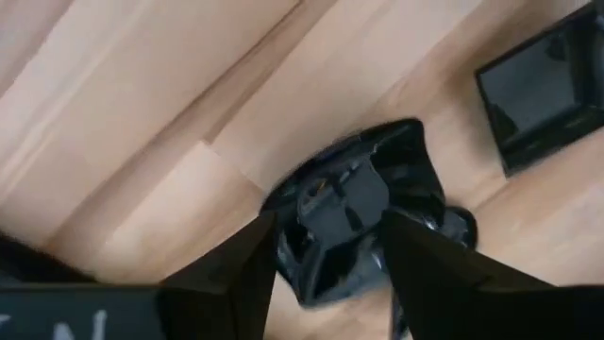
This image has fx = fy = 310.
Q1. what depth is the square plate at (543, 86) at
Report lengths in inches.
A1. 5.6 inches

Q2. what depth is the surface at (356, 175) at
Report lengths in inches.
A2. 5.4 inches

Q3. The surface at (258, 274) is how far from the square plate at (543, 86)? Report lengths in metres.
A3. 0.156 metres

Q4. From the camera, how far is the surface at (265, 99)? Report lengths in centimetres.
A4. 13.5 centimetres

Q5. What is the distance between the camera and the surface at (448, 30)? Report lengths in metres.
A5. 0.132 metres

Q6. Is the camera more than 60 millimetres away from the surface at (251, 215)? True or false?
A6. true

